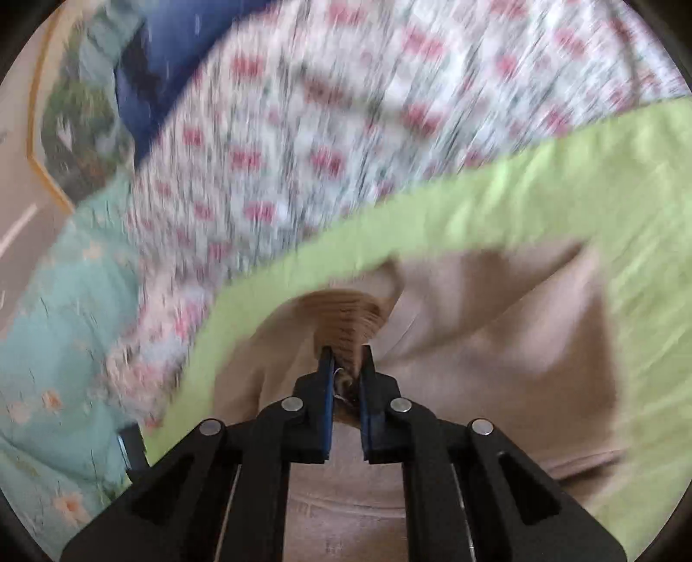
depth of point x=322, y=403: 3 in.
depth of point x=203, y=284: 23 in.
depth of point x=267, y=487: 2 in.
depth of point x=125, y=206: 20 in.
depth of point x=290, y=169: 14 in.
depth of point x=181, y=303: 21 in.
